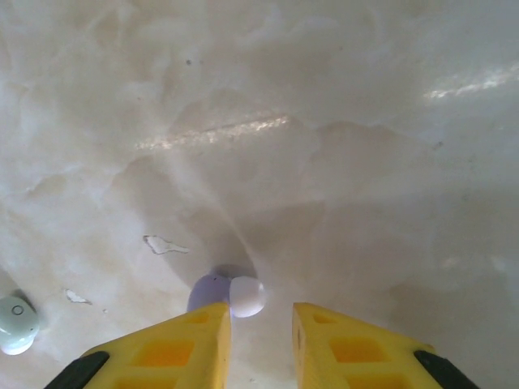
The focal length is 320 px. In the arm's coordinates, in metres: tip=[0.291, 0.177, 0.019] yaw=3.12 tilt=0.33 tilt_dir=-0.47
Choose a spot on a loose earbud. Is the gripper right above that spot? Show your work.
Loose earbud: pixel (234, 294)
Where the gripper would land: (269, 302)
Error right in the picture ≈ -0.010 m
Error up in the picture ≈ 0.004 m
Picture right, in the arm's axes = (cos(yaw), sin(yaw)) = (cos(3.12), sin(3.12)) = (-1.000, 0.022)
Picture up, in the arm's axes = (-sin(yaw), cos(yaw)) = (-0.022, -1.000)
Move = error right * picture right + error up * picture up = -0.010 * (-1.000, 0.022) + 0.004 * (-0.022, -1.000) = (0.010, -0.004) m
Goal = tip + move = (0.291, 0.177) + (0.010, -0.004) = (0.301, 0.173) m
Distance to move = sqrt(0.010^2 + (-0.004)^2) = 0.011 m
Lined up (within 0.02 m)? 0.011 < 0.02, so yes
